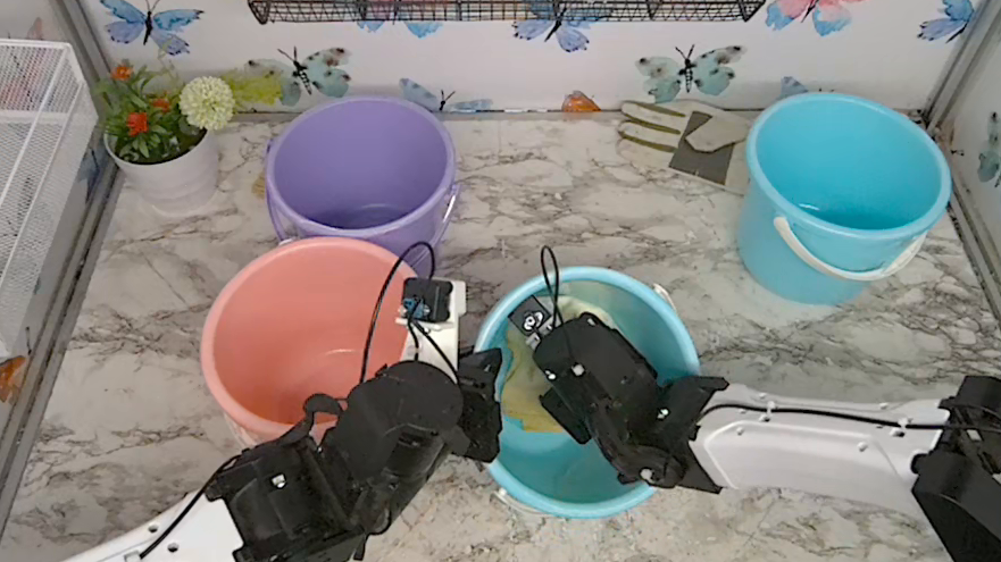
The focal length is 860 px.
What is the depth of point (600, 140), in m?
1.216
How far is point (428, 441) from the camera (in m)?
0.544
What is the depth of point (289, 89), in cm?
124.1
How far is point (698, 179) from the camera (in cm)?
115.5
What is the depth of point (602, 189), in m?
1.159
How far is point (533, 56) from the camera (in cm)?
118.7
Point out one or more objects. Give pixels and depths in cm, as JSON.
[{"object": "potted flower plant", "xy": [158, 135], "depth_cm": 102.0}]
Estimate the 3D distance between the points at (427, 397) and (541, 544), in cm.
38.3
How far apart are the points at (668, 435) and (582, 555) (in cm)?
28.3
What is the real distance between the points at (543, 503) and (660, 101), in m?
0.695
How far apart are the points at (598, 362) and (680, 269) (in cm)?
43.0
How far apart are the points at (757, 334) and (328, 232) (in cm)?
51.4
